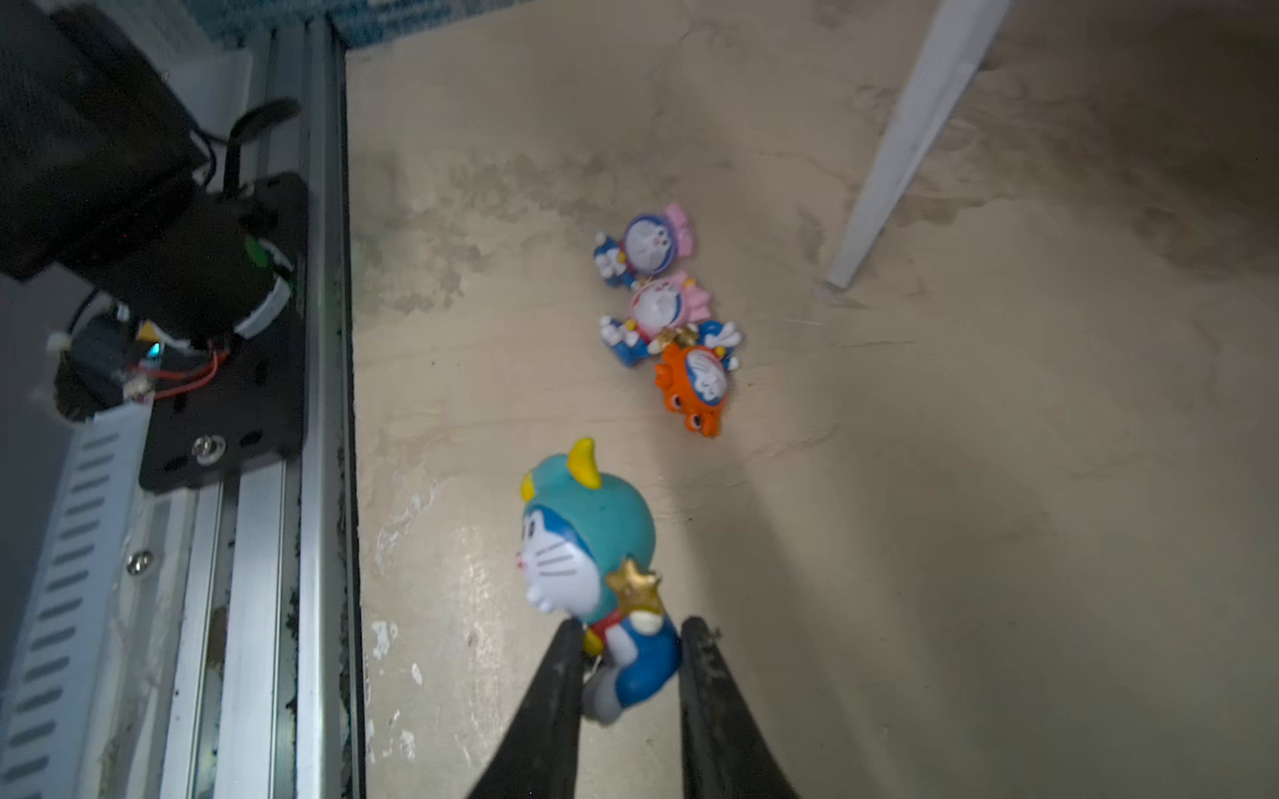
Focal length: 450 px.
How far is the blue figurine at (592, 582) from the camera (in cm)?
8.5
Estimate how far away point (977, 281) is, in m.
0.227
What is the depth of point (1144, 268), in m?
0.222
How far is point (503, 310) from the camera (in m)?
0.246
